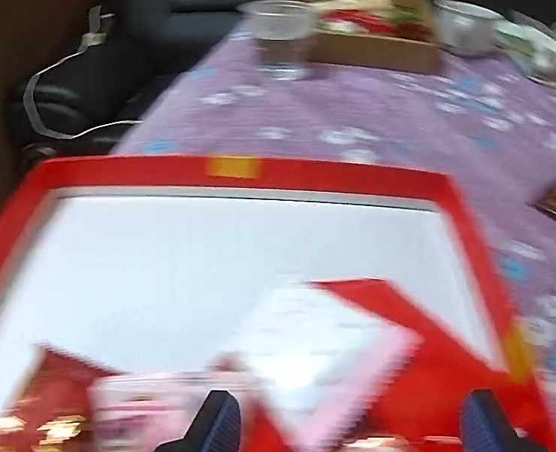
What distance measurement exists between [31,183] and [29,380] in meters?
0.152

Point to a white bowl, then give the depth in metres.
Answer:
(467, 23), 0.521 metres

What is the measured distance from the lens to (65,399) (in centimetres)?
14.3

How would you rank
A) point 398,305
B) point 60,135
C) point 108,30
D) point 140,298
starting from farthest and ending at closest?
point 108,30
point 60,135
point 140,298
point 398,305

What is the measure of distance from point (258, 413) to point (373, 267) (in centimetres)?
11.6

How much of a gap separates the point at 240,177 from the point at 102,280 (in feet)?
0.337

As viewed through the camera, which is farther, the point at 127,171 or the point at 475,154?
the point at 475,154

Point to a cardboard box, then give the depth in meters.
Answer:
[381,42], 0.487 meters

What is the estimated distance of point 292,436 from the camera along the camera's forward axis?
14.6 cm

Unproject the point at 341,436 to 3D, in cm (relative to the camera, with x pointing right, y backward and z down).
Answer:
(2.0, -14.4, 7.1)

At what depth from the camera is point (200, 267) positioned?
9.44 inches

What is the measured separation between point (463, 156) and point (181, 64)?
131.6 cm

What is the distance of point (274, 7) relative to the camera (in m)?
0.452

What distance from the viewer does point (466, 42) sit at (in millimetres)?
545

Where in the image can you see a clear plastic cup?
[283, 38]

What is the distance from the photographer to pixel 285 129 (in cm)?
37.1

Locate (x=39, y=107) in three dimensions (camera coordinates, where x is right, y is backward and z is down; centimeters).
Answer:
(-66.2, -112.8, -33.6)

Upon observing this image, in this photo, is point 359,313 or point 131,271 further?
point 131,271

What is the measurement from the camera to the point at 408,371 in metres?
0.157

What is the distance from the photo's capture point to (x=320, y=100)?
0.417 meters
